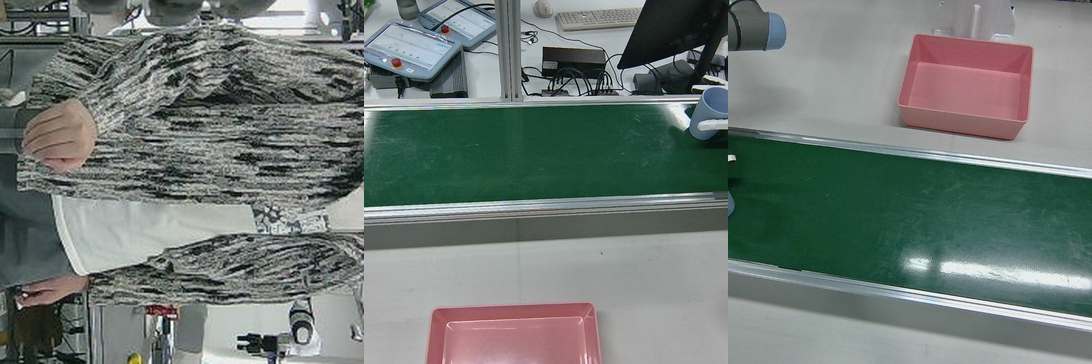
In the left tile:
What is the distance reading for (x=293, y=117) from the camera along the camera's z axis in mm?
1090

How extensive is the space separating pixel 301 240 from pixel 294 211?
6.7cm

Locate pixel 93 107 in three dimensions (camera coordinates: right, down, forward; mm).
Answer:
(-125, -106, 1008)

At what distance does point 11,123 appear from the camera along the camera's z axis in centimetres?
105.6

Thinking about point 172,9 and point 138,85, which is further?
point 138,85

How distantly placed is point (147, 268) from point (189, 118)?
1.012ft

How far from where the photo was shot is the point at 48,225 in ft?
4.088

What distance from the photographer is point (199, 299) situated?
4.095 ft

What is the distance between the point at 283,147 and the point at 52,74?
0.371 metres

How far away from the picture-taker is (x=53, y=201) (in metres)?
1.199

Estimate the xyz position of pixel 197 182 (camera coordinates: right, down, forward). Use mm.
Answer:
(22, 0, 1091)

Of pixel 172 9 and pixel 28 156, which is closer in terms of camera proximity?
pixel 172 9

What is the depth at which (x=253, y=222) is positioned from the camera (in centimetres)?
112.6

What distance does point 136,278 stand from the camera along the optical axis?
1.267m

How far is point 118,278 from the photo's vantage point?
128.1cm

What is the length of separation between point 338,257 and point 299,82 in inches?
11.29

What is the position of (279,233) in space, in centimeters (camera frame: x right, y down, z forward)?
(14.9, 7.9, 113.2)

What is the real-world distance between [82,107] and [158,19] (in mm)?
858

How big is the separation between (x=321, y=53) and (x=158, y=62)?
0.820 feet

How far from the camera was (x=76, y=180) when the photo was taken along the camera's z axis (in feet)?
3.619
